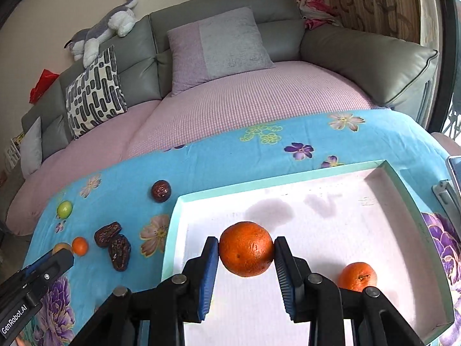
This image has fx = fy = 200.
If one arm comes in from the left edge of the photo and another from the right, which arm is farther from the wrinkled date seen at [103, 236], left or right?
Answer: right
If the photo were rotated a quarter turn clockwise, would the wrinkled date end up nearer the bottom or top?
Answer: top
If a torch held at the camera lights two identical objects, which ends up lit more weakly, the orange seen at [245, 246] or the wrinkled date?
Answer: the wrinkled date
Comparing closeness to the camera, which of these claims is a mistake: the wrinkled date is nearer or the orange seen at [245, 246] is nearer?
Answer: the wrinkled date is nearer
